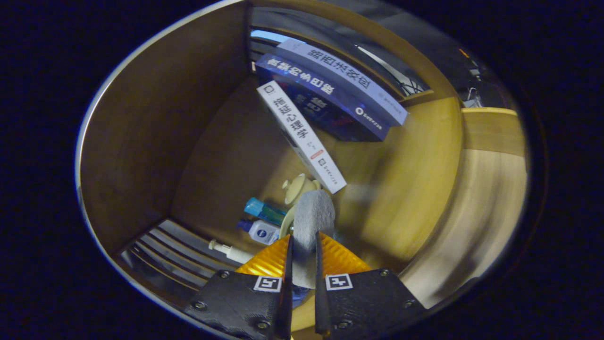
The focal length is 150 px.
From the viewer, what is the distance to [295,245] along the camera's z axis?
0.399ft

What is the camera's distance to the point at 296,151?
369mm

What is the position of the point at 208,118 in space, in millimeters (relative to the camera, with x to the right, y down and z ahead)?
(-265, -179, 330)

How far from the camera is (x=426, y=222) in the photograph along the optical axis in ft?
0.366

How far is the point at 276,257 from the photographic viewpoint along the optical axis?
0.090m

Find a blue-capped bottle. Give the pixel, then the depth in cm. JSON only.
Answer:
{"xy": [263, 210], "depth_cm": 30.7}

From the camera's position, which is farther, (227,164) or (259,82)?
(227,164)

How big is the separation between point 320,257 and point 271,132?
36.2 centimetres

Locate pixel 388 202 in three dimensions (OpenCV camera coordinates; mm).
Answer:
(104, 38, 173)

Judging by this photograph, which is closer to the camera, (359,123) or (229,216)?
(359,123)

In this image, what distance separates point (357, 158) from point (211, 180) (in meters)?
0.358

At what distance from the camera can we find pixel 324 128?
1.113ft

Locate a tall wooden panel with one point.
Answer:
[155, 141]

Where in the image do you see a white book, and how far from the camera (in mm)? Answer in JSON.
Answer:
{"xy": [302, 134], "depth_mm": 233}

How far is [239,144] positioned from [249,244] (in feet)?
1.074

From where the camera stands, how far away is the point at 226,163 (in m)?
0.360

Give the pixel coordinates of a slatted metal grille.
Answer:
(174, 250)

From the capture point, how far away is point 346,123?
0.249 metres

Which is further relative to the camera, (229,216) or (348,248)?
(229,216)

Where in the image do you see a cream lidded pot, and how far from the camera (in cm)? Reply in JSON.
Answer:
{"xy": [298, 187], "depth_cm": 30.5}

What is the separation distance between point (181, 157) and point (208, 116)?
0.471 feet

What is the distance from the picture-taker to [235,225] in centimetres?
38.0

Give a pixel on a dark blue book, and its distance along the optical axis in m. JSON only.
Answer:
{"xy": [325, 101], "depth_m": 0.206}
